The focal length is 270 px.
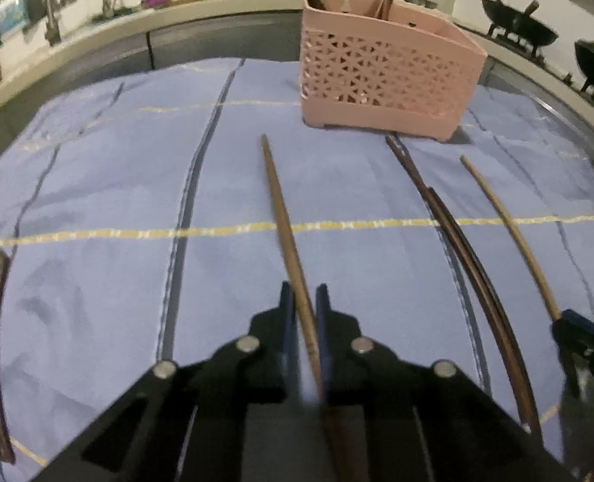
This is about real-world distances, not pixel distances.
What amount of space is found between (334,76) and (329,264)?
0.147 m

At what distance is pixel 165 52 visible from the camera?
0.424m

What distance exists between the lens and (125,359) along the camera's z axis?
0.331 feet

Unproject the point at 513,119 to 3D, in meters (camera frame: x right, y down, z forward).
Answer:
(0.372, -0.205, 0.314)

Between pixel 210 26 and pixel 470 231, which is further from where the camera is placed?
pixel 210 26

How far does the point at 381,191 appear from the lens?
0.179 meters

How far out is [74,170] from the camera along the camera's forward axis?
16.7 cm

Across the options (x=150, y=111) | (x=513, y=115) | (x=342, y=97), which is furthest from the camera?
(x=513, y=115)

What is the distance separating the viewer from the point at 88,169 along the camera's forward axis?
0.555 feet

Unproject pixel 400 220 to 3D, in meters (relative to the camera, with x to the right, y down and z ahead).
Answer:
(0.067, -0.013, 0.165)

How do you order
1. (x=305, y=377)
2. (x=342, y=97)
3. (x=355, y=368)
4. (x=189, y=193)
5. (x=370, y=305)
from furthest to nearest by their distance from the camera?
(x=342, y=97), (x=189, y=193), (x=370, y=305), (x=305, y=377), (x=355, y=368)

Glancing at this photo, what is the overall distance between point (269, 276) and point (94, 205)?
13.8 centimetres

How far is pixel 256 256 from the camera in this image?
5.57 inches

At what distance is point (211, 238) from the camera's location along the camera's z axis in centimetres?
14.5

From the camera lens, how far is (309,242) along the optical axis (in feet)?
0.491

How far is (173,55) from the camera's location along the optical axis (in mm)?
439

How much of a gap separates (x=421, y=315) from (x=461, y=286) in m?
0.038

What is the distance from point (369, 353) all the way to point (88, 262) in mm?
159

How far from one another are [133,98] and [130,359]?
0.298 m

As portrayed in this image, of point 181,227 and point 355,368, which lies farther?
point 181,227

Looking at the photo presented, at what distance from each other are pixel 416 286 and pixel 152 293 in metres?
0.142

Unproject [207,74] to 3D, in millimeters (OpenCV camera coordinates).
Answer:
(-119, -218, 291)

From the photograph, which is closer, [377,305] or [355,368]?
[355,368]
